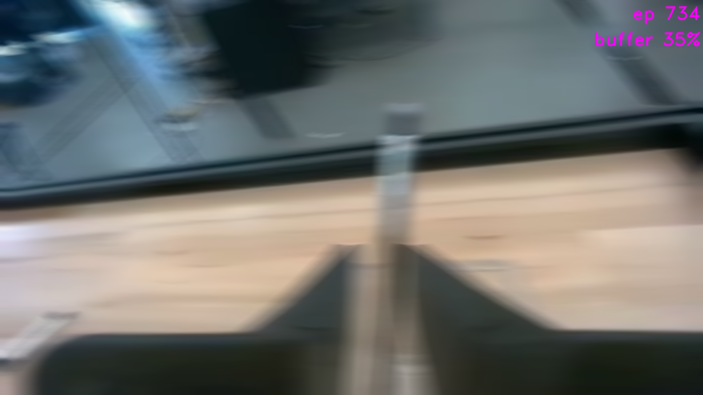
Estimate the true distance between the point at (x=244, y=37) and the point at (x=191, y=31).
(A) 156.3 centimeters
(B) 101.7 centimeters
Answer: (B)
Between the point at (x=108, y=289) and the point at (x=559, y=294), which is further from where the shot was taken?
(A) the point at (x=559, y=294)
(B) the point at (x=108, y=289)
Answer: (B)
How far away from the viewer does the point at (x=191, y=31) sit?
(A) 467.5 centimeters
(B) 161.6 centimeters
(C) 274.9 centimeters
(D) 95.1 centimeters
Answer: (C)
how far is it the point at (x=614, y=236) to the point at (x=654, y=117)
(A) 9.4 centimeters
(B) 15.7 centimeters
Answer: (A)
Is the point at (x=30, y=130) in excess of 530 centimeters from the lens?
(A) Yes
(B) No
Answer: (B)
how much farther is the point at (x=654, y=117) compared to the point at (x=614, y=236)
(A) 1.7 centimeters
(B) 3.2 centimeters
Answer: (B)
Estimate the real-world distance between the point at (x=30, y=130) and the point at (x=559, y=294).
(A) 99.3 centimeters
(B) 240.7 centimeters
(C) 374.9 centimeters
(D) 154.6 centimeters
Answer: (C)
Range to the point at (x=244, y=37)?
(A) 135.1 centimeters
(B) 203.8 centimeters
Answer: (B)
